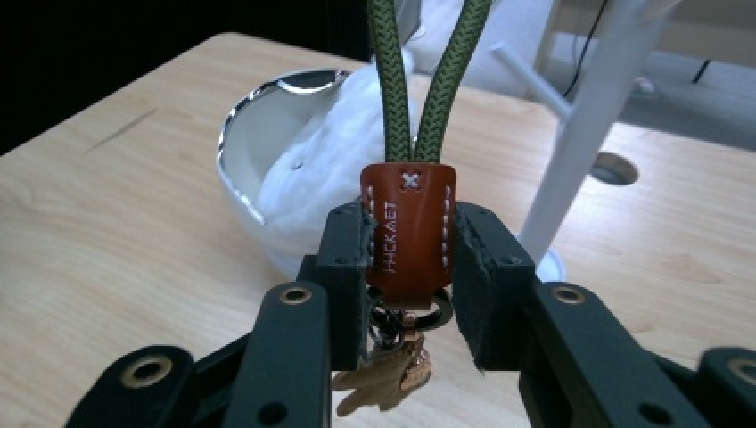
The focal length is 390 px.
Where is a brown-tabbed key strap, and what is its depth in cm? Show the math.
Pixel: (407, 189)
Edges: (408, 163), (408, 309)
Size in the image = 309 - 163 = 146 px
Physical size: about 3.4 cm
Depth = focal length * physical size / size in the image = 390 * 3.4 / 146 = 9.1 cm
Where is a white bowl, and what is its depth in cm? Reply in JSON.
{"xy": [271, 113], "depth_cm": 27.8}
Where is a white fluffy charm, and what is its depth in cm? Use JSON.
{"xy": [311, 182], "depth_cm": 19.4}
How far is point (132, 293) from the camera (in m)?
0.281
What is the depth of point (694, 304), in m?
0.271
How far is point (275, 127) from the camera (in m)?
0.290
